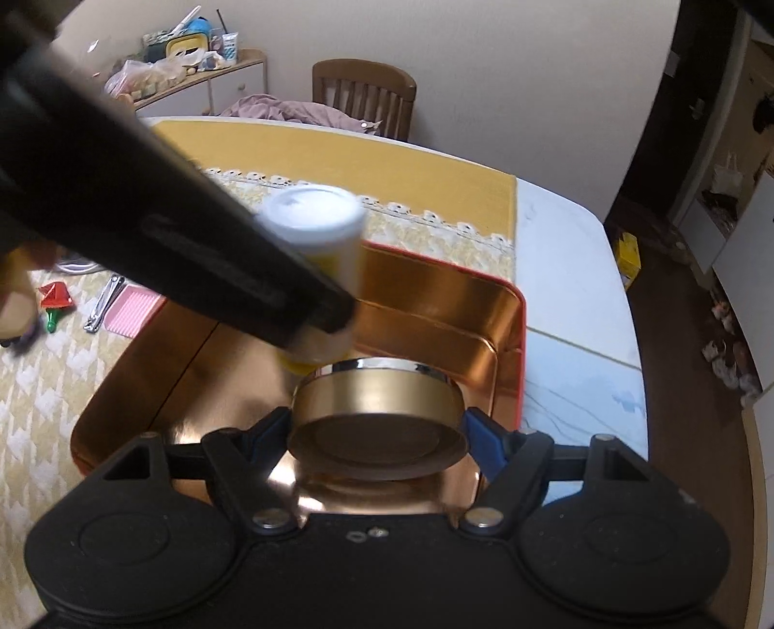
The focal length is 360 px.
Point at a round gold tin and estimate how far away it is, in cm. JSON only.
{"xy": [378, 416], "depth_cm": 11.2}
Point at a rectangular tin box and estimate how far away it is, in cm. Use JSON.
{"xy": [503, 315], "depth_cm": 20.6}
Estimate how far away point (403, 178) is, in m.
0.395
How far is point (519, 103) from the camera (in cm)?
88.3
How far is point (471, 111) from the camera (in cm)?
95.9
